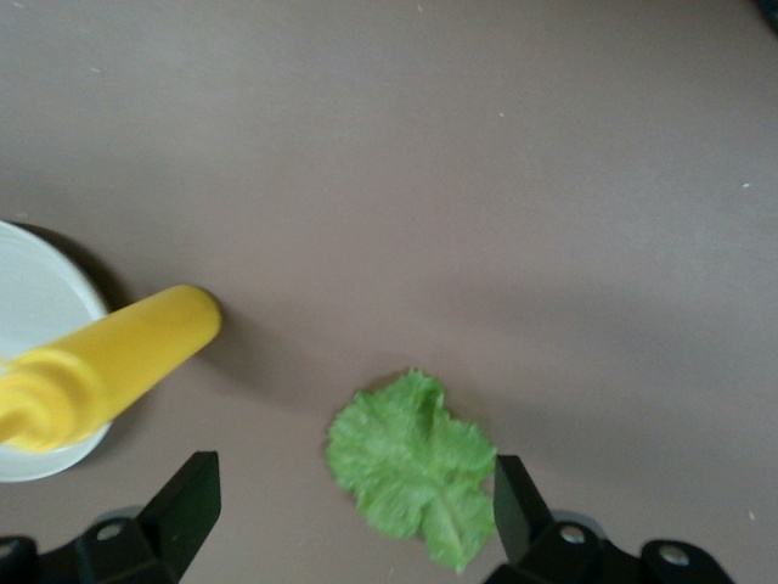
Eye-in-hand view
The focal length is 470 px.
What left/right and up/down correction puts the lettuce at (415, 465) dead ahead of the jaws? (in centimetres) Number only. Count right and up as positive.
(3.0, -8.8)
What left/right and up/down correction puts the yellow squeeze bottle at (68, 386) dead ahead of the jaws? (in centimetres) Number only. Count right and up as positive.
(-12.7, 1.6)
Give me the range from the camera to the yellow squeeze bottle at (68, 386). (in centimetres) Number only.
20.0
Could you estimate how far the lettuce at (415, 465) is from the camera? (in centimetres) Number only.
34.7
